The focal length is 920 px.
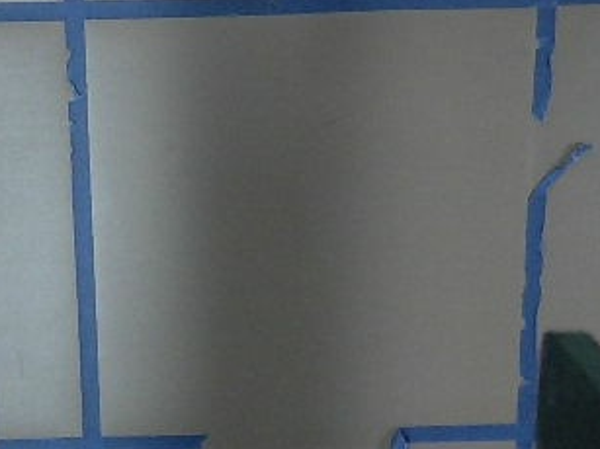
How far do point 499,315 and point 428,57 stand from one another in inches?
5.83

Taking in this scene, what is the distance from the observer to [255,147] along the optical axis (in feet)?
1.577

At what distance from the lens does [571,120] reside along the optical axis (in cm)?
49.7

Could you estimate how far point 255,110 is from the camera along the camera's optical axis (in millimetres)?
476

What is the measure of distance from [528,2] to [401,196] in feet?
0.391

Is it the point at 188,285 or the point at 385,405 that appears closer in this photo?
the point at 188,285

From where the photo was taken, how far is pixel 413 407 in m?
0.531

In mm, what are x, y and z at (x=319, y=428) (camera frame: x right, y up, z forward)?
(10, -113, 528)

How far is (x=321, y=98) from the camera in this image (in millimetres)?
478

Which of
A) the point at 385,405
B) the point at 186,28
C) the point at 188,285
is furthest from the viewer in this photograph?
the point at 385,405

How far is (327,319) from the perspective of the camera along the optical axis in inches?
20.13

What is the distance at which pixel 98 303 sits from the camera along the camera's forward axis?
493mm

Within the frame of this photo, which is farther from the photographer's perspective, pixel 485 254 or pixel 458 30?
pixel 485 254

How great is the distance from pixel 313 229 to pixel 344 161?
0.133 ft

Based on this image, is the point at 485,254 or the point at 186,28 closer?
the point at 186,28

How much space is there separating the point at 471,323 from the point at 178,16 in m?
0.231

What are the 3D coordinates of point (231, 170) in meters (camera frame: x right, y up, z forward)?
(-0.036, 0.028, 0.483)

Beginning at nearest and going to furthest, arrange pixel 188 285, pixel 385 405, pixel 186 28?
pixel 186 28 → pixel 188 285 → pixel 385 405

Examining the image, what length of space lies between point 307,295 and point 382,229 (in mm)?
54

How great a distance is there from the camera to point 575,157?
50.3 centimetres

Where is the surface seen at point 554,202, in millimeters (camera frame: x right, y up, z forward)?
(135, 13, 508)

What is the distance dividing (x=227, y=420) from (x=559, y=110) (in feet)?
0.808

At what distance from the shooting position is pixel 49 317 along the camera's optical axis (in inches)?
19.34
